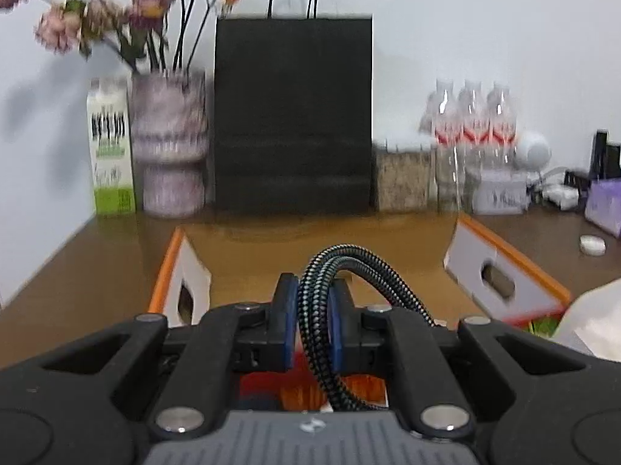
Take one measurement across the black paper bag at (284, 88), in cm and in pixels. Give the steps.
True size ≈ 25.2 cm
Opposite edges: (214, 90), (372, 86)
Size in pixels = √((372 - 214)² + (90 - 86)²) = 158 px
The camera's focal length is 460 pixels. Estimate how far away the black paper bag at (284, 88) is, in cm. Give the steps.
Depth = focal length · true size / size in pixels = 460 · 25.2 / 158 = 73.4 cm
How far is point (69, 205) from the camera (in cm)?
83.8
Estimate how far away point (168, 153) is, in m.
0.71
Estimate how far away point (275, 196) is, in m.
0.74
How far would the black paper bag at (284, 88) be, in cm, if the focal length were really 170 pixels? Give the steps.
Depth = focal length · true size / size in pixels = 170 · 25.2 / 158 = 27.1 cm
